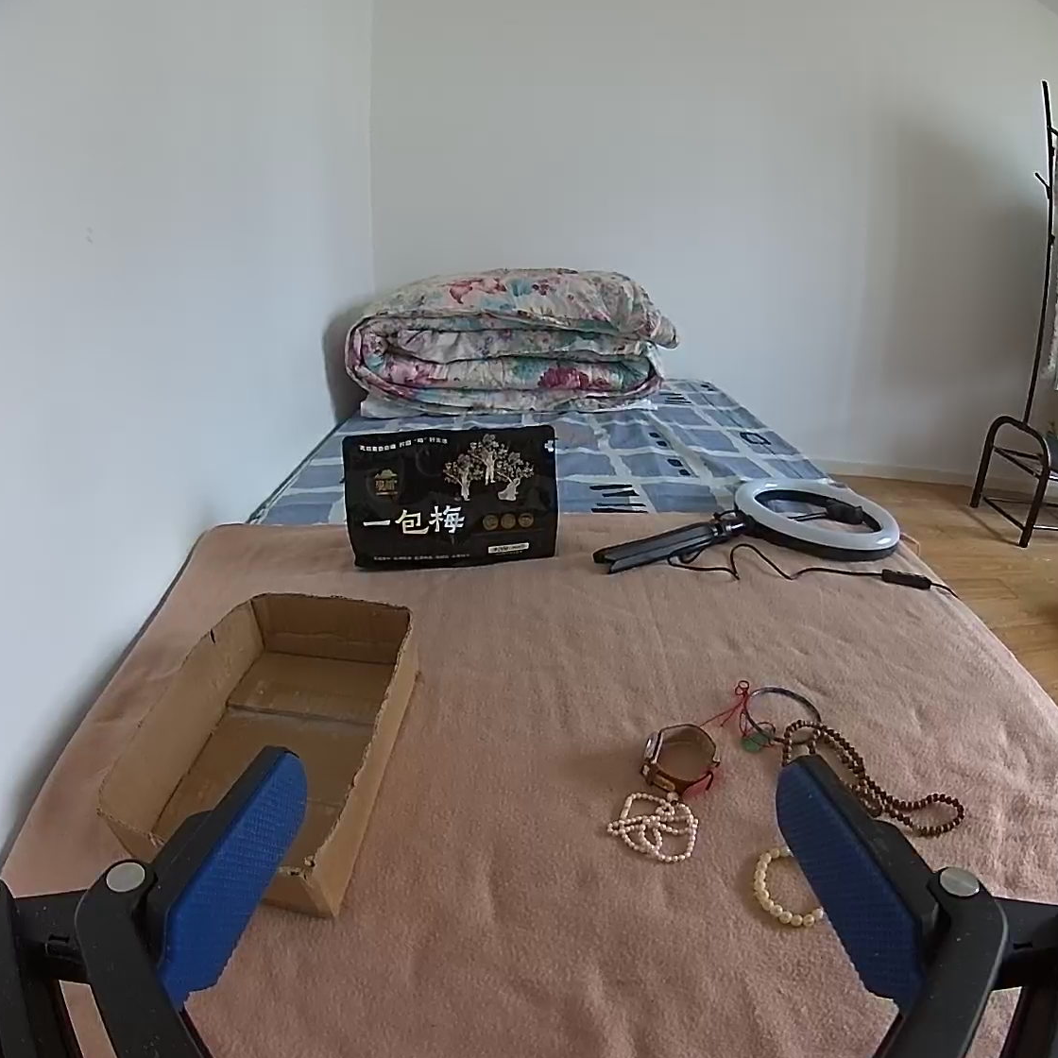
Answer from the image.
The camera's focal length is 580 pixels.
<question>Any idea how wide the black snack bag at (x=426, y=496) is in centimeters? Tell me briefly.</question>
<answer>Probably around 15.0 centimeters.</answer>
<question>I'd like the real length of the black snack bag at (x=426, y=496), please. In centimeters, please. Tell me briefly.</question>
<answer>Looks like 23.4 centimeters.</answer>
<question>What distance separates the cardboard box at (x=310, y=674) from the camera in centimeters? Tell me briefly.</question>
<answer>48.0 centimeters.</answer>
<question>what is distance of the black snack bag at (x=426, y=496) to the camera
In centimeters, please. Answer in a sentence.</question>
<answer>Its depth is about 62.3 centimeters.</answer>
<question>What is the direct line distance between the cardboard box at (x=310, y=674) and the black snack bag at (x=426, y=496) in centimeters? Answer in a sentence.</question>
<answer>My estimate is 24.0 centimeters.</answer>
